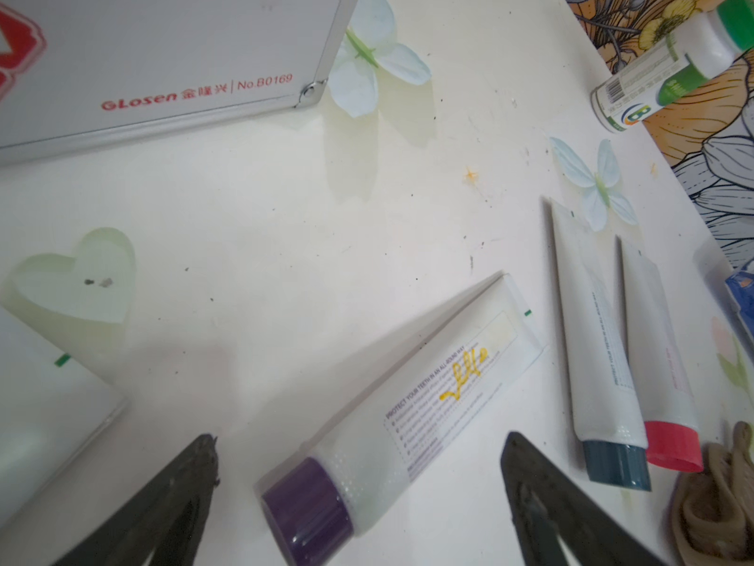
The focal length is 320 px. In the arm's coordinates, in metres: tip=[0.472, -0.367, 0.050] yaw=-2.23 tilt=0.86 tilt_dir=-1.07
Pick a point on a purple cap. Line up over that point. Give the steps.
Purple cap: at (308, 511)
Spot straight below the gripper: (338, 441)
Offset right in the picture ≈ -0.012 m
Offset up in the picture ≈ -0.017 m
Picture right, in the arm's axes = (cos(yaw), sin(yaw)) = (cos(-2.23), sin(-2.23)) = (-0.612, -0.790)
Picture up, in the arm's axes = (-sin(yaw), cos(yaw)) = (0.790, -0.612)
Move = offset right · picture right + offset up · picture up = -0.012 · (-0.612, -0.790) + (-0.017) · (0.790, -0.612) = (-0.006, 0.020) m
New position = tip + move = (0.472, -0.367) + (-0.006, 0.020) = (0.466, -0.347) m
Length of the move = √((-0.006)² + 0.020²) = 0.021 m
Lined up already (within 0.02 m)? 0.021 ≥ 0.02, so no
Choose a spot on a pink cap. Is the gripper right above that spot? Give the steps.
Pink cap: at (673, 447)
Spot straight below the gripper: (338, 441)
Offset right in the picture ≈ 0.214 m
Offset up in the picture ≈ -0.016 m
Picture right, in the arm's axes = (cos(yaw), sin(yaw)) = (cos(-2.23), sin(-2.23)) = (-0.612, -0.790)
Picture up, in the arm's axes = (-sin(yaw), cos(yaw)) = (0.790, -0.612)
Move = offset right · picture right + offset up · picture up = 0.214 · (-0.612, -0.790) + (-0.016) · (0.790, -0.612) = (-0.144, -0.159) m
New position = tip + move = (0.472, -0.367) + (-0.144, -0.159) = (0.328, -0.526) m
Length of the move = √((-0.144)² + (-0.159)²) = 0.215 m
Lined up (within 0.02 m)? 0.215 ≥ 0.02, so no
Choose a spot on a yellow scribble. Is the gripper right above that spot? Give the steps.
Yellow scribble: at (466, 377)
Spot straight below the gripper: (338, 441)
Offset right in the picture ≈ 0.067 m
Offset up in the picture ≈ 0.021 m
Picture right, in the arm's axes = (cos(yaw), sin(yaw)) = (cos(-2.23), sin(-2.23)) = (-0.612, -0.790)
Picture up, in the arm's axes = (-sin(yaw), cos(yaw)) = (0.790, -0.612)
Move = offset right · picture right + offset up · picture up = 0.067 · (-0.612, -0.790) + 0.021 · (0.790, -0.612) = (-0.024, -0.066) m
New position = tip + move = (0.472, -0.367) + (-0.024, -0.066) = (0.448, -0.433) m
Length of the move = √((-0.024)² + (-0.066)²) = 0.070 m
Lined up (within 0.02 m)? 0.070 ≥ 0.02, so no
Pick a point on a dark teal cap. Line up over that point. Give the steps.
Dark teal cap: at (617, 465)
Spot straight below the gripper: (338, 441)
Offset right in the picture ≈ 0.154 m
Offset up in the picture ≈ -0.020 m
Picture right, in the arm's axes = (cos(yaw), sin(yaw)) = (cos(-2.23), sin(-2.23)) = (-0.612, -0.790)
Picture up, in the arm's axes = (-sin(yaw), cos(yaw)) = (0.790, -0.612)
Move = offset right · picture right + offset up · picture up = 0.154 · (-0.612, -0.790) + (-0.020) · (0.790, -0.612) = (-0.110, -0.109) m
New position = tip + move = (0.472, -0.367) + (-0.110, -0.109) = (0.362, -0.476) m
Length of the move = √((-0.110)² + (-0.109)²) = 0.155 m
Lined up already (within 0.02 m)? 0.155 ≥ 0.02, so no
